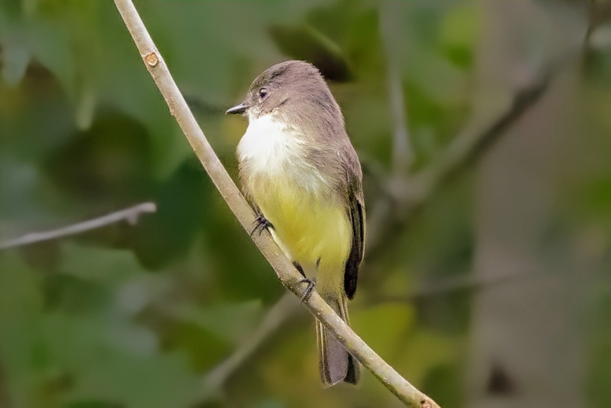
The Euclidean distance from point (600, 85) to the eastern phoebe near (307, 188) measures 6.5 inches.
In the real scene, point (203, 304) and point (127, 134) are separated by 3.6 inches, point to point.
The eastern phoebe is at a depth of 18.4 inches.
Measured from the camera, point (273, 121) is 18.8 inches away.
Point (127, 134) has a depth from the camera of 20.8 inches.
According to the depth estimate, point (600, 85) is 20.8 inches from the camera.
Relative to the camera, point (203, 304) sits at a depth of 20.8 inches.
